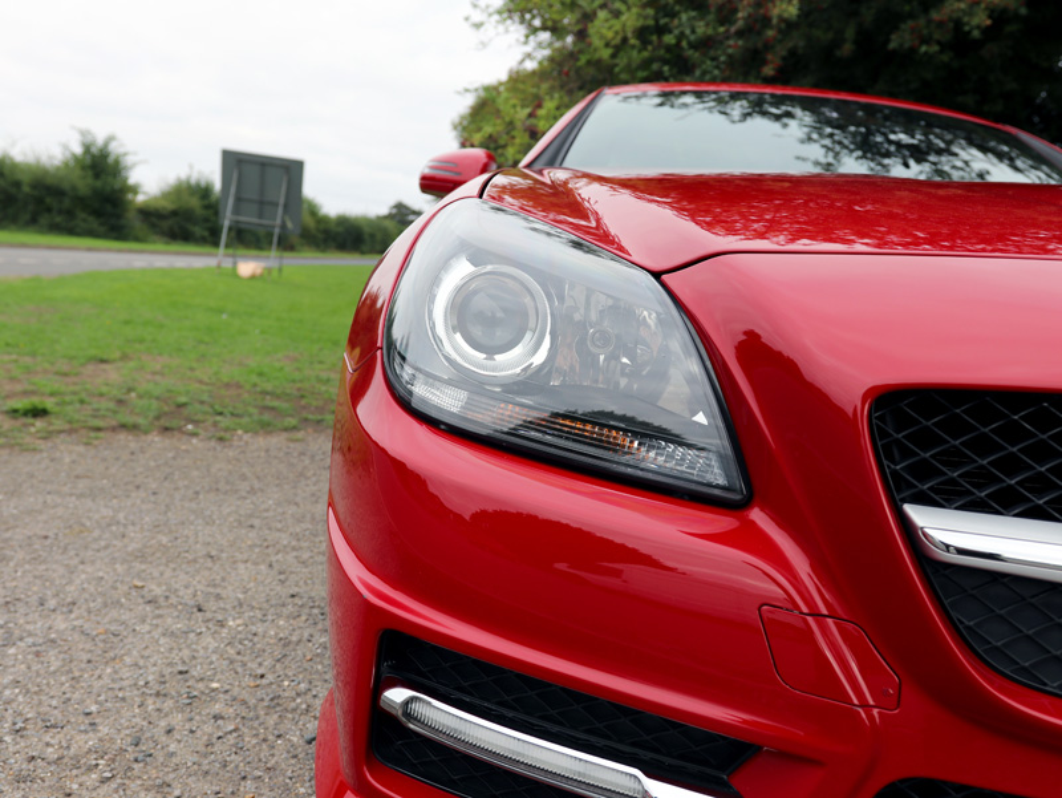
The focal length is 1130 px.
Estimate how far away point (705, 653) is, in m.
2.356
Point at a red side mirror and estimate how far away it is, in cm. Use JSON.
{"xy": [455, 170], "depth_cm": 308.9}
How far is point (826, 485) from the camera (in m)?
2.370
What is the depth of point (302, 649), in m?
2.944
